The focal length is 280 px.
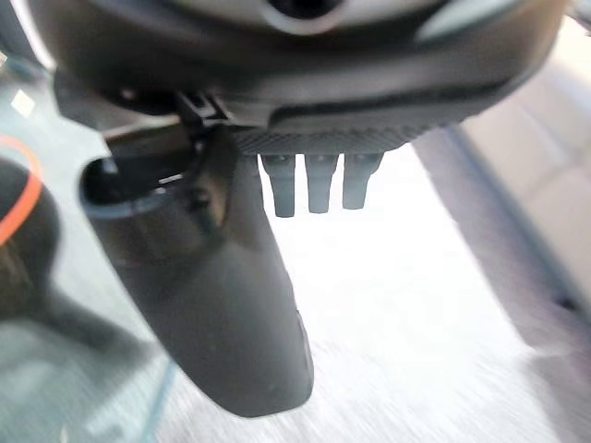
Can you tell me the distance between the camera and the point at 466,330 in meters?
0.515

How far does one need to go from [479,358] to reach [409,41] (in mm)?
599

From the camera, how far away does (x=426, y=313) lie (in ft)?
1.712

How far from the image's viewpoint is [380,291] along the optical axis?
0.534 metres

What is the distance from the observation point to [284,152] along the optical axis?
71 millimetres

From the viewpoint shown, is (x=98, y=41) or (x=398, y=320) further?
(x=398, y=320)

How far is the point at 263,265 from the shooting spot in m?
0.068

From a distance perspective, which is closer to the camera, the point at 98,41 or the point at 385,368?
the point at 98,41

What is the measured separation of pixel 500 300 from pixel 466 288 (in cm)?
6.8

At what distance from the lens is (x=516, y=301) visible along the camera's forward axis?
1.867 ft

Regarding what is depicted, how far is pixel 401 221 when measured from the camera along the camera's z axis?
651 millimetres

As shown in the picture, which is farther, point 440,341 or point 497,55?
point 440,341

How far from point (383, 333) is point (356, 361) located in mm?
71

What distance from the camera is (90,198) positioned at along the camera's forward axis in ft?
0.178

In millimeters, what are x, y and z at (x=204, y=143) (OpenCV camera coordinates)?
(-18, -17, 55)

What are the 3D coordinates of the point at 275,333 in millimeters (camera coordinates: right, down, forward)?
(-5, 28, 75)

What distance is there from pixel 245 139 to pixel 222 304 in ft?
0.124

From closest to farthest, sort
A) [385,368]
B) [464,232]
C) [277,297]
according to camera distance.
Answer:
[277,297] < [385,368] < [464,232]

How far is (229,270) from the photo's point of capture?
0.202ft

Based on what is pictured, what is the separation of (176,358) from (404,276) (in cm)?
55.6

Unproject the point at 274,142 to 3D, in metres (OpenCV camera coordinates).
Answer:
(-0.005, -0.021, 0.065)

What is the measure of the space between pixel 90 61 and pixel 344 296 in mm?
509

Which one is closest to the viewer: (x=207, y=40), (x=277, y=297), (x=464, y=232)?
(x=207, y=40)
